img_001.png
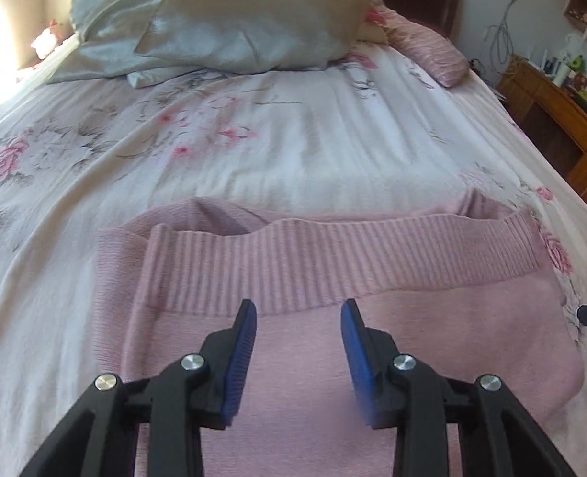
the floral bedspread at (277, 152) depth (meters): 0.341
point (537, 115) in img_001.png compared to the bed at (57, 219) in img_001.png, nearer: bed at (57, 219) in img_001.png
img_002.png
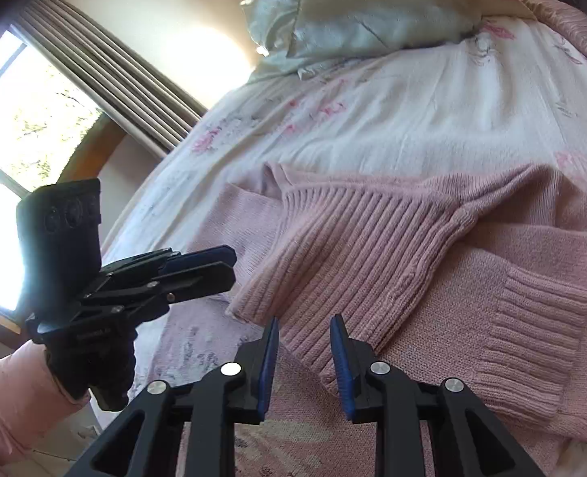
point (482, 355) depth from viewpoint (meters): 0.105
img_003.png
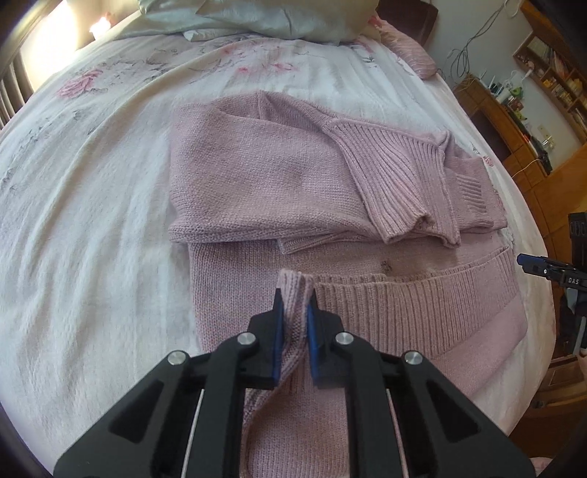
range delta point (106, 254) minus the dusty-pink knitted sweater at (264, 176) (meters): -0.058
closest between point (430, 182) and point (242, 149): point (242, 149)
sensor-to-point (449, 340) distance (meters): 0.172
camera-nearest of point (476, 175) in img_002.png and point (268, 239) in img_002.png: point (476, 175) in img_002.png
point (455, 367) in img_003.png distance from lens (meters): 0.163
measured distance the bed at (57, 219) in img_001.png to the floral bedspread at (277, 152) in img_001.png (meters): 0.263
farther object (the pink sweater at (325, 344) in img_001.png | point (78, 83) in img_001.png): point (78, 83) in img_001.png
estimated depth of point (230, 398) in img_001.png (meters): 0.071
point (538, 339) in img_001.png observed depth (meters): 0.232
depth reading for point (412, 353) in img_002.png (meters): 0.134
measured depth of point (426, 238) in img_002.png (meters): 0.152
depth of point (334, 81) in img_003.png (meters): 0.303
